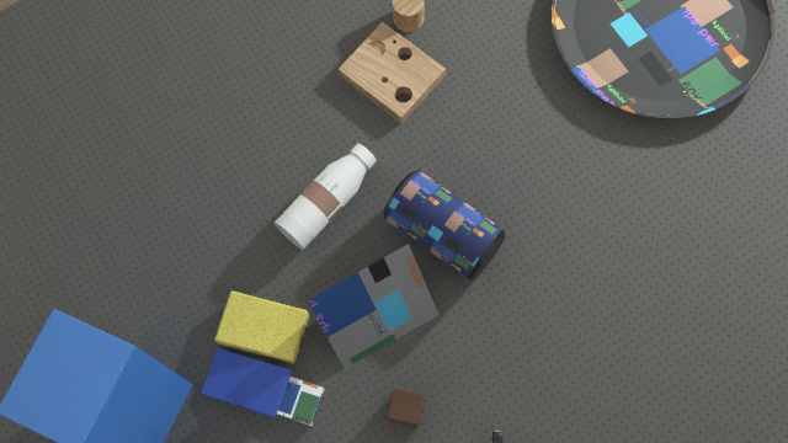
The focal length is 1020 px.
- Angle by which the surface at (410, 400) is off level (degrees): 0 degrees
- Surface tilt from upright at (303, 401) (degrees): 90 degrees
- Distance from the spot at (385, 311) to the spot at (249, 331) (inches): 5.8 inches
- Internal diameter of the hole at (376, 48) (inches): 0.8 inches
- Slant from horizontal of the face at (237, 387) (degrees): 14 degrees
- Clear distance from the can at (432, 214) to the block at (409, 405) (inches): 5.2 inches
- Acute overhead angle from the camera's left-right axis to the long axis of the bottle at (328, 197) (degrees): 49 degrees
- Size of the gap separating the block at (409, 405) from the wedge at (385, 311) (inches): 1.9 inches
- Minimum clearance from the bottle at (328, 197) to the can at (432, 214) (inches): 1.7 inches
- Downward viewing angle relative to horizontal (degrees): 72 degrees
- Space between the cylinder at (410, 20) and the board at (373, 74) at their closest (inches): 0.5 inches
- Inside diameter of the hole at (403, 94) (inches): 0.8 inches
